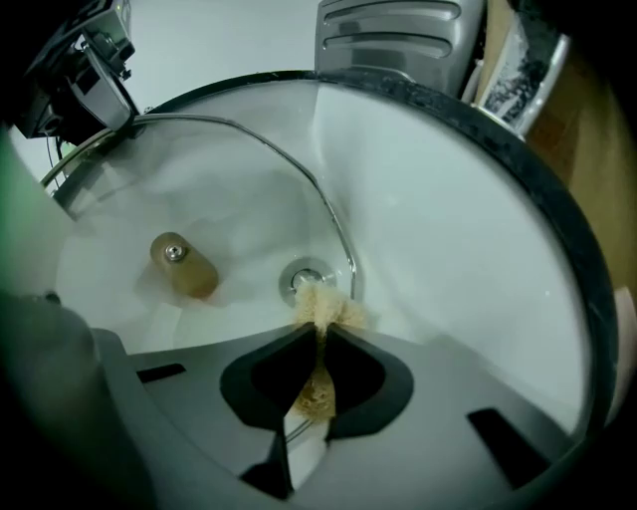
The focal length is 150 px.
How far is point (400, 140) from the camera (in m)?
0.086
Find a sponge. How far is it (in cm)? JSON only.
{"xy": [321, 305], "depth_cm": 10.6}
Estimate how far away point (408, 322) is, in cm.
11.1
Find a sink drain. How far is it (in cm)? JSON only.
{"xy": [304, 270], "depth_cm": 15.6}
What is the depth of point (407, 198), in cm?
9.7
